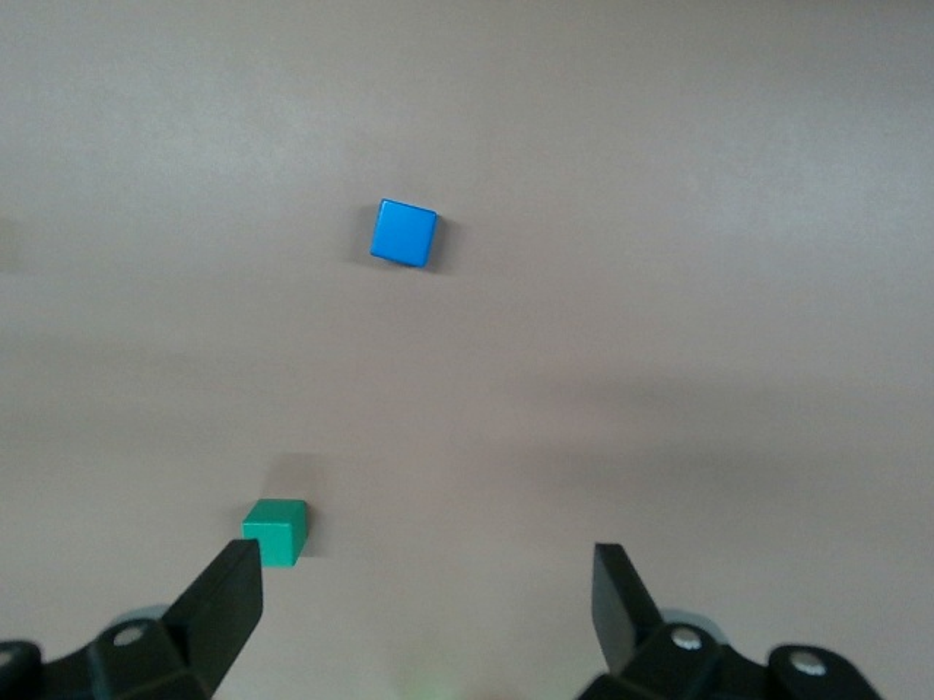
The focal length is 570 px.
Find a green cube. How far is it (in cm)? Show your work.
Location: (278, 524)
Opposite edges: (275, 500), (275, 566)
Size in pixels = 566 - 500 = 66 px
True size ~ 6.5 cm
Depth = focal length * true size / size in pixels = 570 * 6.5 / 66 = 56.1 cm
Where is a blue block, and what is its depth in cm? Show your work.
Location: (403, 232)
Opposite edges: (375, 226), (431, 240)
Size in pixels = sqrt((431 - 375)**2 + (240 - 226)**2) = 58 px
True size ~ 5.1 cm
Depth = focal length * true size / size in pixels = 570 * 5.1 / 58 = 50.1 cm
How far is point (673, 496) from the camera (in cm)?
60.8
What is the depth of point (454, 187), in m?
0.533
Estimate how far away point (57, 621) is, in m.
0.621
